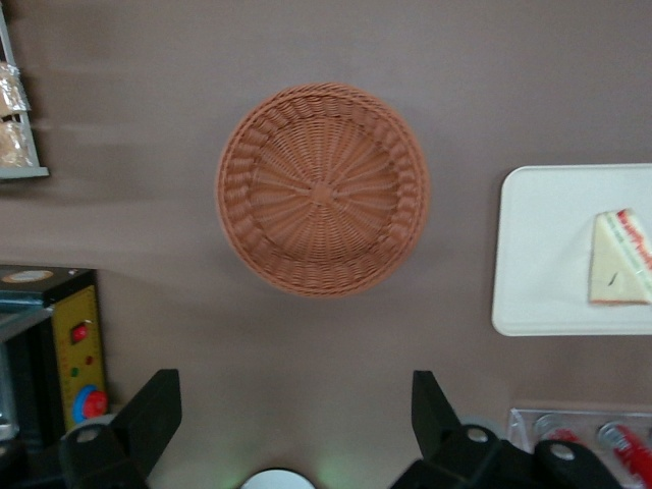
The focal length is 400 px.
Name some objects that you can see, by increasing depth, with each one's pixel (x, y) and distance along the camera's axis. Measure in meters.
1. gray rack: [5, 173]; 0.539 m
2. round wicker basket: [323, 189]; 0.584 m
3. white rectangular tray: [548, 213]; 0.589 m
4. red soda can: [635, 455]; 0.602 m
5. clear plastic container: [526, 427]; 0.655 m

